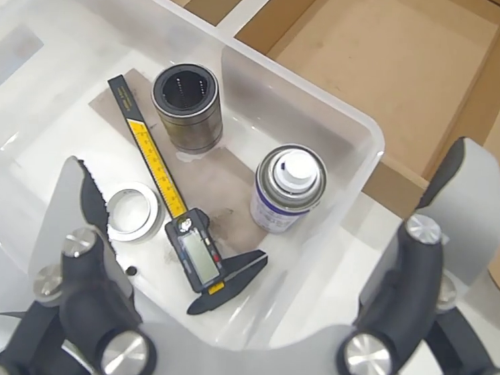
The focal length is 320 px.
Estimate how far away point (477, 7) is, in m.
0.384
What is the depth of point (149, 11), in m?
0.267
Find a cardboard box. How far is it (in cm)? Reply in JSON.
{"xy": [421, 19], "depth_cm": 37.3}
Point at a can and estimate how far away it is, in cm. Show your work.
Pixel: (293, 174)
Edges: (261, 161), (307, 211)
Apparent size = √((307 - 261)² + (211 - 161)²) = 68 px
Actual size ≈ 4.0 cm
Depth = focal length × actual size / apparent size = 320 × 4.0 / 68 = 18.8 cm
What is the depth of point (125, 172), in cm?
29.0
